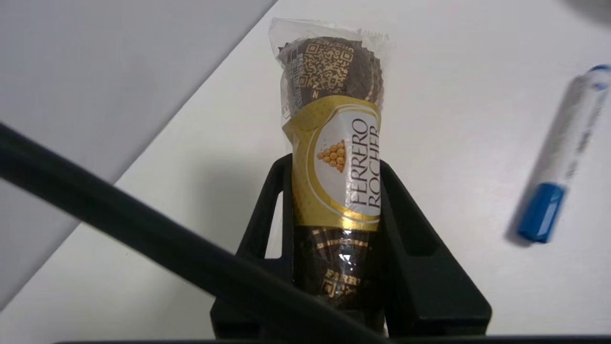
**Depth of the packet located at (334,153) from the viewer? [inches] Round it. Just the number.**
4

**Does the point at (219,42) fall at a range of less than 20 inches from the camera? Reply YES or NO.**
YES.

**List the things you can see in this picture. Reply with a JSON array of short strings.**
["Ferrero Rocher packet", "black gripper fingers", "white marker with blue cap", "white table", "black bar or cable"]

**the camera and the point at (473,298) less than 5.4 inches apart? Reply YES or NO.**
YES.

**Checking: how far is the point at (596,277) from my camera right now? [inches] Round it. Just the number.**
8

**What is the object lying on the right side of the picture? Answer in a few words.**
a white marker with a blue cap

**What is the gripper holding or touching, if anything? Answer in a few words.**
a Ferrero Rocher packet

